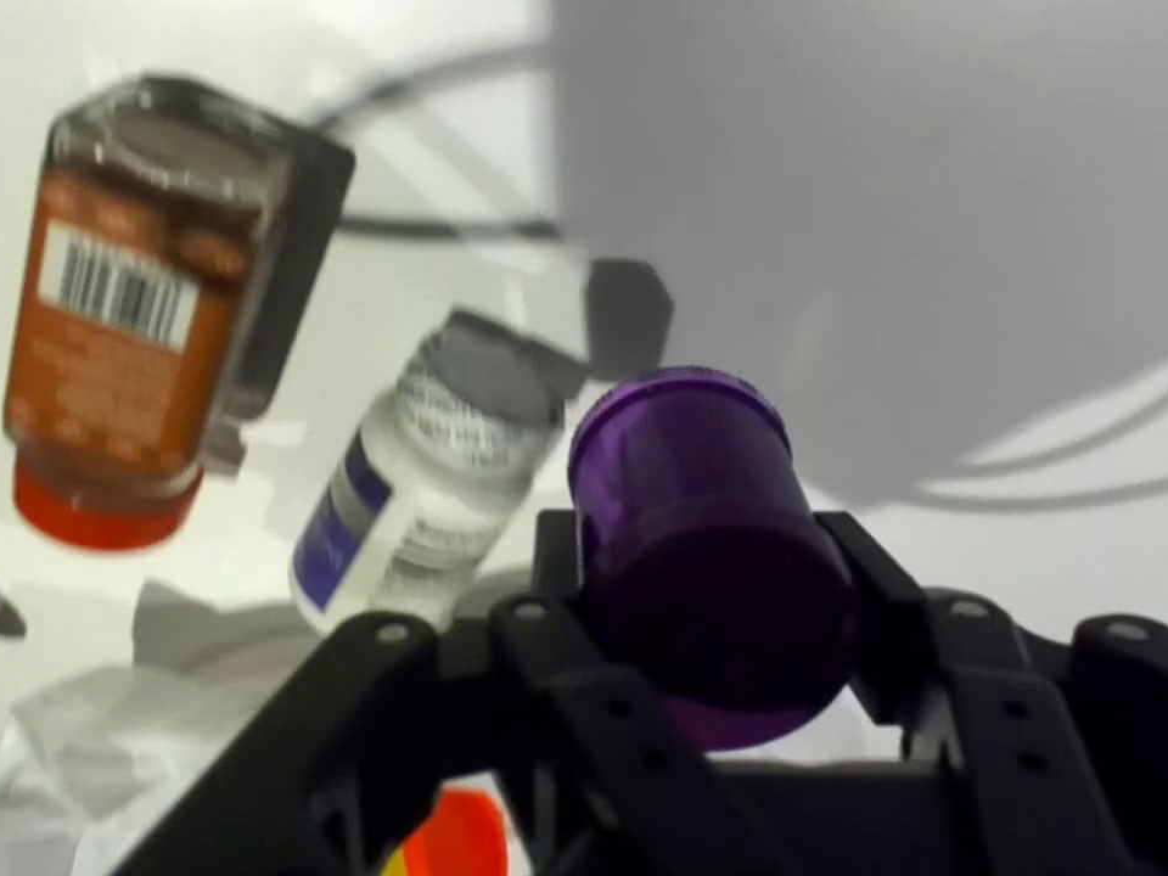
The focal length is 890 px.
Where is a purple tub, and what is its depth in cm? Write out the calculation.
Position in the image: (689, 462)
Edges: (621, 386), (778, 737)
Size in pixels = sqrt((778 - 621)^2 + (737 - 386)^2) = 385 px
Actual size ≈ 6.9 cm
Depth = focal length * actual size / size in pixels = 890 * 6.9 / 385 = 16.0 cm
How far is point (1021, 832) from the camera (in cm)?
7.7
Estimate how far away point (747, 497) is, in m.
0.14
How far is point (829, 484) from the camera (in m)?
0.27
